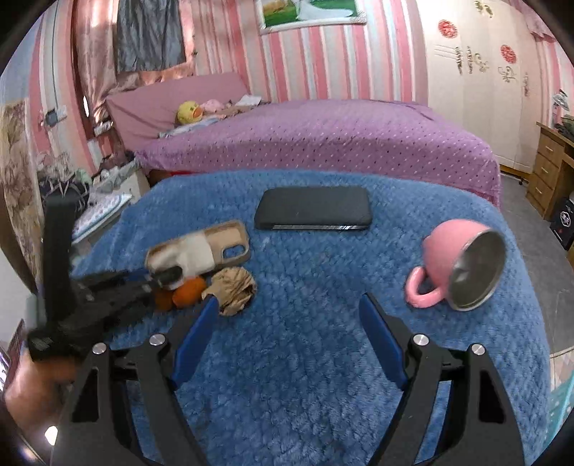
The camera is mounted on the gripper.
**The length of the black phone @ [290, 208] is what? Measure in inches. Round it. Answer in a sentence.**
The real-world length of the black phone @ [290, 208] comes to approximately 6 inches.

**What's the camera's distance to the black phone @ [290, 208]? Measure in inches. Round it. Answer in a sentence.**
The black phone @ [290, 208] has a depth from the camera of 11 inches.

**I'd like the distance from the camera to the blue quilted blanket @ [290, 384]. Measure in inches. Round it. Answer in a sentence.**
The range from the camera to the blue quilted blanket is 5 inches.

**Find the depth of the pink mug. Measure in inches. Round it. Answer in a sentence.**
From the lens, the pink mug is about 5 inches away.

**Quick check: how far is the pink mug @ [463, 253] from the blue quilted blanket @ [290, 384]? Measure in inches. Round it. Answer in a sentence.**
Measured point to point, the pink mug @ [463, 253] and the blue quilted blanket @ [290, 384] are 6 inches apart.

